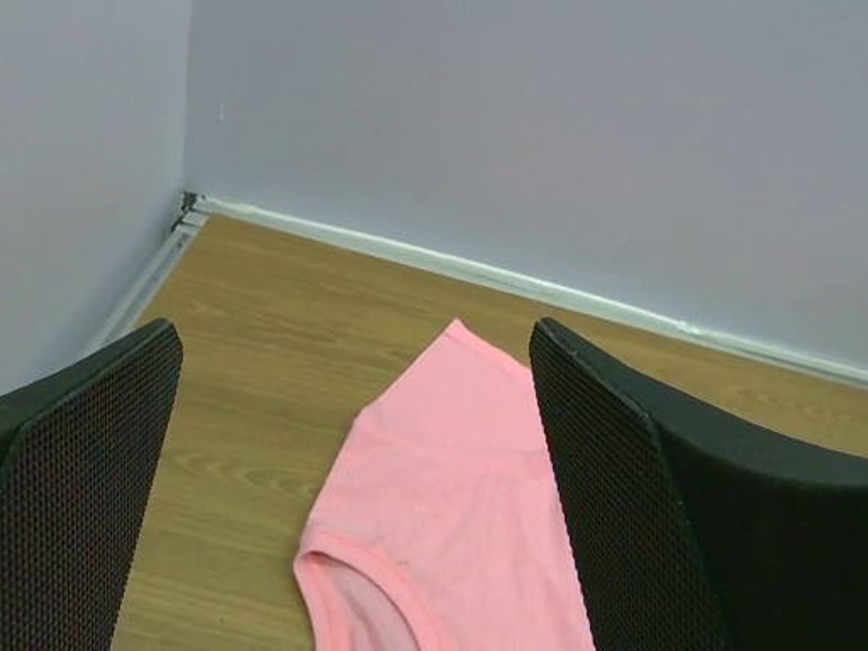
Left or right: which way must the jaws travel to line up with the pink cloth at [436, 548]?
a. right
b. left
a
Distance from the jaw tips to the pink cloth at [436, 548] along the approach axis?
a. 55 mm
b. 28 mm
a
